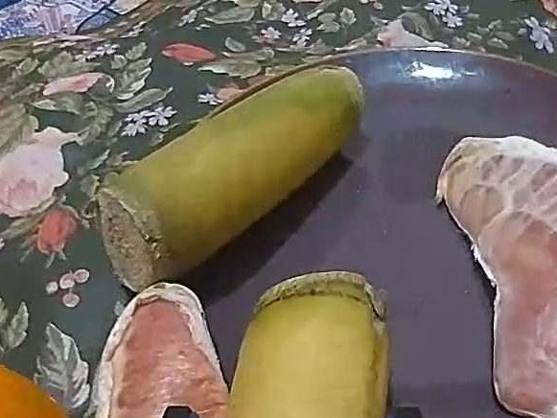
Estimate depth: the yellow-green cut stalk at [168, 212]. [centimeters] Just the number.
16.3
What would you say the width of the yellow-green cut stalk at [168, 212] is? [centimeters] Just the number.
3.7
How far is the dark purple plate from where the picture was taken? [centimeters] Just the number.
21.0
